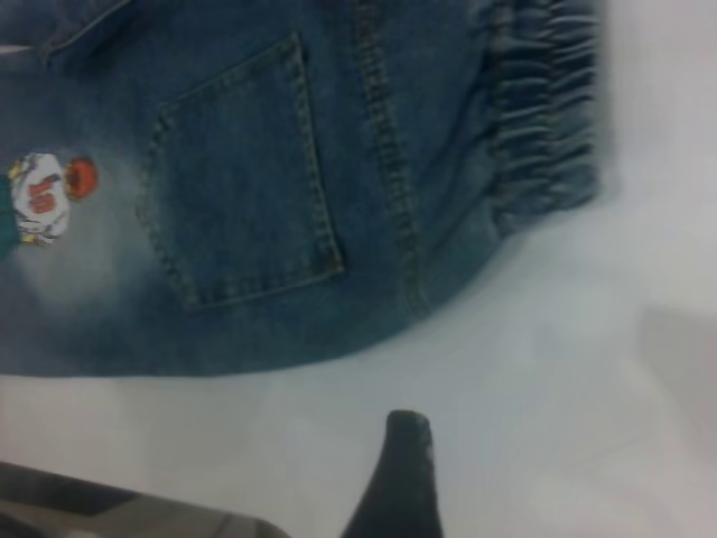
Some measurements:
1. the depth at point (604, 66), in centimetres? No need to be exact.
27 cm
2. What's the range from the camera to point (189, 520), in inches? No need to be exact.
15 in
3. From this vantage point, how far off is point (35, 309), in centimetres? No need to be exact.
46 cm
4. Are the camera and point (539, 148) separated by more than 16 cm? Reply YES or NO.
YES
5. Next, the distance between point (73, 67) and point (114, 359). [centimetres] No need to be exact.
18 cm
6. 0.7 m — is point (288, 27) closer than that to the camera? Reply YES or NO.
YES
